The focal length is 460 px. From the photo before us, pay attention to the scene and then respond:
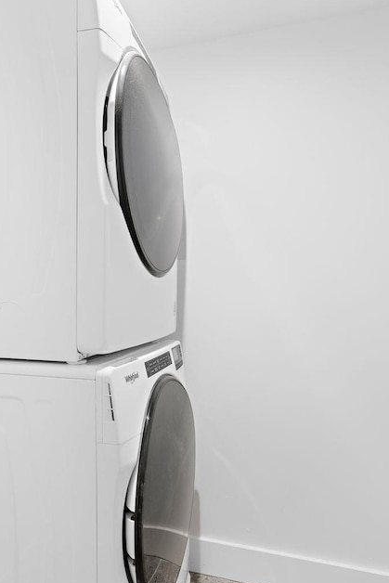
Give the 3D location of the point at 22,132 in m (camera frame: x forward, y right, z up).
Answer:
(1.15, -0.43, 0.40)

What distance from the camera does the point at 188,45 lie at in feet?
6.95

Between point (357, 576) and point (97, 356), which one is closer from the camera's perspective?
point (97, 356)

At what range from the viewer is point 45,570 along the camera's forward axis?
1.11 meters

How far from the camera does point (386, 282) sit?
6.18 feet

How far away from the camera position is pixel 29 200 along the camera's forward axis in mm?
1143

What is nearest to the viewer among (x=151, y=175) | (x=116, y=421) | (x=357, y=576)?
(x=116, y=421)

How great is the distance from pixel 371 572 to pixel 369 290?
1.12 metres

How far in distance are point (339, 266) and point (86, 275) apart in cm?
120

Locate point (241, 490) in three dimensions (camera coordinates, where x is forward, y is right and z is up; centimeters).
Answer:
(202, 20, -87)

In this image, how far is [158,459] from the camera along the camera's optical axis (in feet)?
4.09

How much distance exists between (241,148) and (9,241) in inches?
48.2

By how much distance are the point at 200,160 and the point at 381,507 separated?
1.63 m

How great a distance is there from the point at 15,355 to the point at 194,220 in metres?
1.16

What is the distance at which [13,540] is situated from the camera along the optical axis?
3.74 ft

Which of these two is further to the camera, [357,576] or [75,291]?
[357,576]

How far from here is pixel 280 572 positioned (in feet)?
6.36

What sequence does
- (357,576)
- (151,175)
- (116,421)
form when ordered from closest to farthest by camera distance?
(116,421) → (151,175) → (357,576)

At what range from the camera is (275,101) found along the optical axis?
2.01 metres

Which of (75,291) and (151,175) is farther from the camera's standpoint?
(151,175)

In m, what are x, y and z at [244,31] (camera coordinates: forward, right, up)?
(2.04, 0.21, 1.12)

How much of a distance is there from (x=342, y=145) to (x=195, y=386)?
47.1 inches

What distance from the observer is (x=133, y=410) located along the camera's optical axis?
115cm
